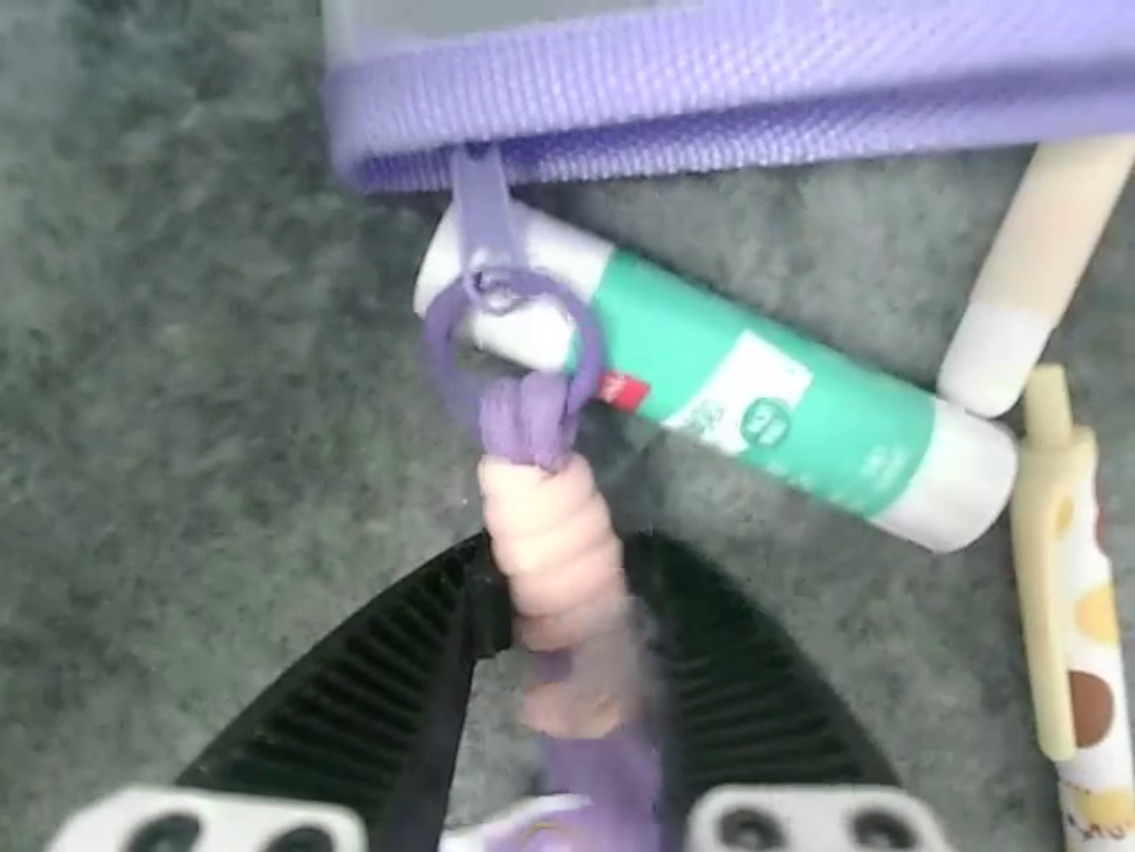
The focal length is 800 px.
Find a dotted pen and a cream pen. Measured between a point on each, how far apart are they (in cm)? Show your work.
Dotted pen: pixel (1072, 604), depth ≈ 11.9 cm
Cream pen: pixel (1047, 213), depth ≈ 11.4 cm
Difference across the image ≈ 5.7 cm
Depth difference = 11.9 − 11.4 = 0.5 cm
Distance = √(difference across the image² + depth difference²) = √(5.7² + 0.5²) = 5.7 cm
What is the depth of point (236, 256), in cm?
12.0
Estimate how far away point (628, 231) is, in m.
0.121
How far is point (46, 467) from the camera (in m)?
0.125
